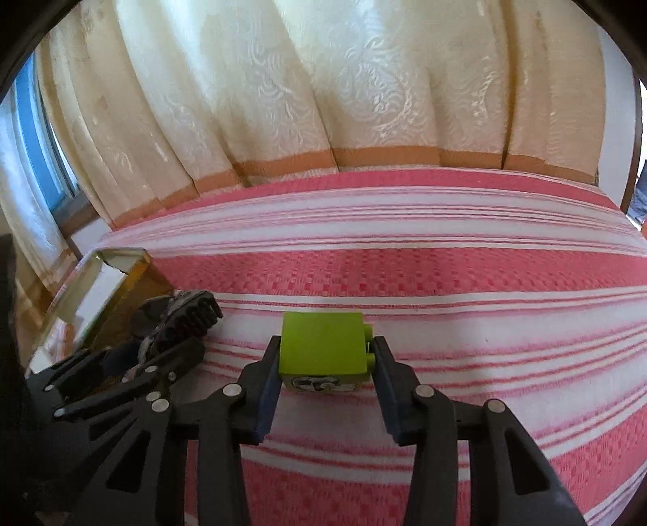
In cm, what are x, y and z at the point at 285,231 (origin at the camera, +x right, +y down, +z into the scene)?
(-4.2, -4.9, 25.2)

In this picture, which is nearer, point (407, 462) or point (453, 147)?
point (407, 462)

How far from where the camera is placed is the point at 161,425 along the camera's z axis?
53mm

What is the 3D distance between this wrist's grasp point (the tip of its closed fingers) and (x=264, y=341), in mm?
54

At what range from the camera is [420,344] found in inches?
5.45

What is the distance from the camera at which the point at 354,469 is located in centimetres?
9.6

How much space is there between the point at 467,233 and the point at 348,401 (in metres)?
0.177

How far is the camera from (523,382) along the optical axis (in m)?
0.102

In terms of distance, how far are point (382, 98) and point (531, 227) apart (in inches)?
9.20

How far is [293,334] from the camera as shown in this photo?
10.8 centimetres

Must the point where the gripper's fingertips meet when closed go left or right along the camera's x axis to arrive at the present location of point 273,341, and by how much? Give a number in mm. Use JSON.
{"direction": "left", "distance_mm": 26}

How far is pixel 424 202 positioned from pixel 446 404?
229 millimetres

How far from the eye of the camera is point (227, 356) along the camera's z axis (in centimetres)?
15.7

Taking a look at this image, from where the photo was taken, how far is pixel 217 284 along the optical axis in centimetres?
21.4

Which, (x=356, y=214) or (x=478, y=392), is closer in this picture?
(x=478, y=392)

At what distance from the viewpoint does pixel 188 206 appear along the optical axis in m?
0.378

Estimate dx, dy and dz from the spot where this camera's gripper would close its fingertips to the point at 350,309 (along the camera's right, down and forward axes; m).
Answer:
(0.015, -0.016, 0.038)

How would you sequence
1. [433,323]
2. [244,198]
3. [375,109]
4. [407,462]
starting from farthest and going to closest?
[244,198]
[375,109]
[433,323]
[407,462]

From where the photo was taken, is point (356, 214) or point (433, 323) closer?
point (433, 323)

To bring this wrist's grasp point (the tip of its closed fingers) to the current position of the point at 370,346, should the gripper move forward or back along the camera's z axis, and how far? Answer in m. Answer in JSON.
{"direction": "back", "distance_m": 0.018}

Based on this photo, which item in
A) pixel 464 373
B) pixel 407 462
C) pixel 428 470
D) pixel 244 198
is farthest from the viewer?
pixel 244 198

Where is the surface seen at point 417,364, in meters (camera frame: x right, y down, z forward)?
(0.052, 0.049, 0.130)

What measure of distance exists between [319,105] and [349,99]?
0.041 m

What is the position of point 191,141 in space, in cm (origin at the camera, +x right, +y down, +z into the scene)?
(-20.9, -21.1, 29.8)

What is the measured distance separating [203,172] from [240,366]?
336mm

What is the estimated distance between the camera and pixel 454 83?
215 millimetres

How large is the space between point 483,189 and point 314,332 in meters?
0.279
